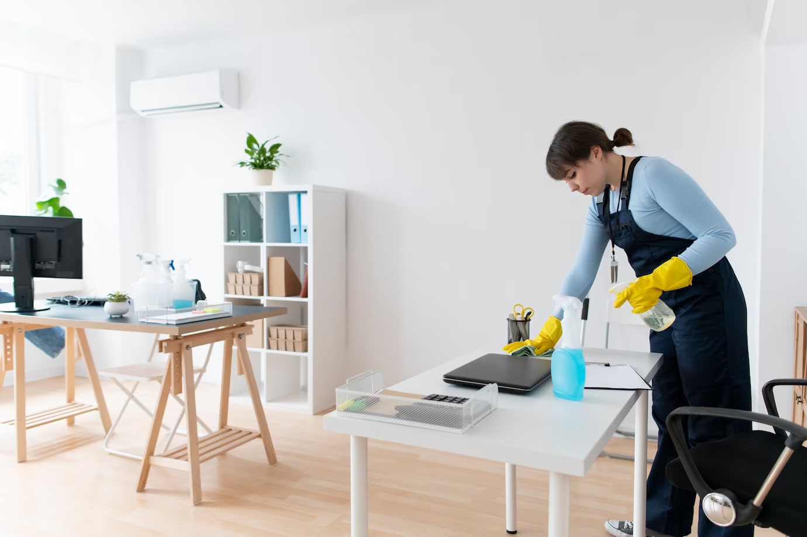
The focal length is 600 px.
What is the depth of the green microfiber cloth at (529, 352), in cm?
187.3
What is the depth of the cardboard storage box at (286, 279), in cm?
414.5
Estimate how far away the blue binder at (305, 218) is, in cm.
405.9
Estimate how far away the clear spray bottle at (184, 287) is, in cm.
307.6
